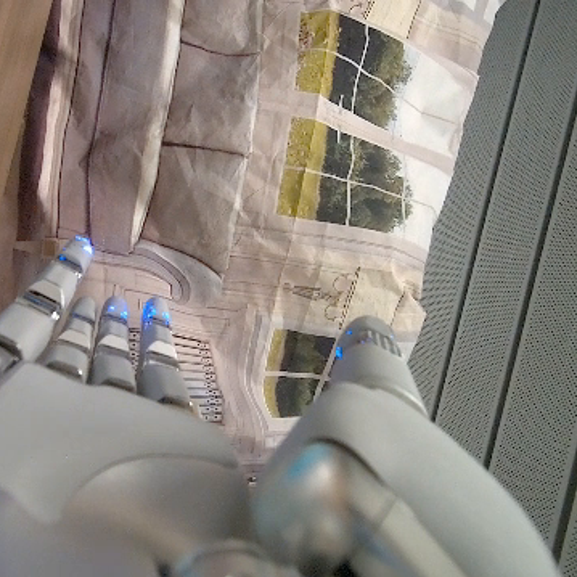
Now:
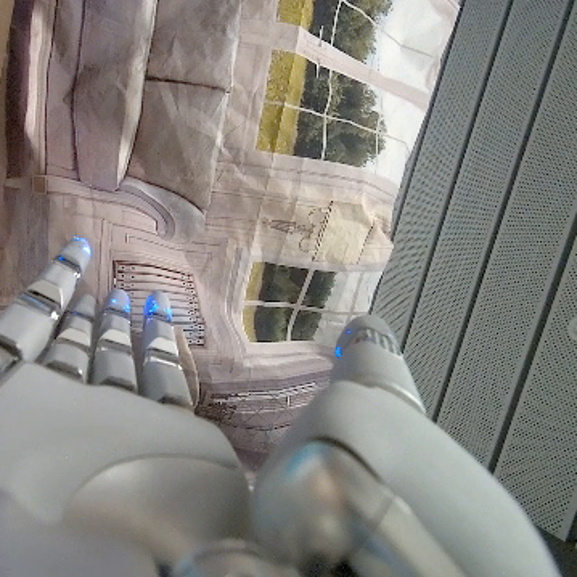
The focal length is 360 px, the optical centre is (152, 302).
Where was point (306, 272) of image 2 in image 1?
[332, 341]
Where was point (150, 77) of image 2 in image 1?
[167, 143]
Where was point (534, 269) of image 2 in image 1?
[576, 339]
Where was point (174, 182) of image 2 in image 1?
[190, 245]
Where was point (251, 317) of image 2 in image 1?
[273, 388]
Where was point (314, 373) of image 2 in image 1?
hidden
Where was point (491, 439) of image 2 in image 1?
[549, 525]
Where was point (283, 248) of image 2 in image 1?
[307, 315]
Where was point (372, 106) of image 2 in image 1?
[396, 172]
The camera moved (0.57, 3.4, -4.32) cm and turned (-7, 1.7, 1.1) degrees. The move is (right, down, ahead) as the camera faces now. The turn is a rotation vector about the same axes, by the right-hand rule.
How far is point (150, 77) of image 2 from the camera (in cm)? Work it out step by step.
In image 1: (167, 143)
Lens distortion: small, but non-square pixels can throw off triangulation
Depth by eye ≈ 60.3 cm
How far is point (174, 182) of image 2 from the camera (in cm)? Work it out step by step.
In image 1: (190, 245)
Lens distortion: small, but non-square pixels can throw off triangulation
Depth by eye ≈ 66.0 cm
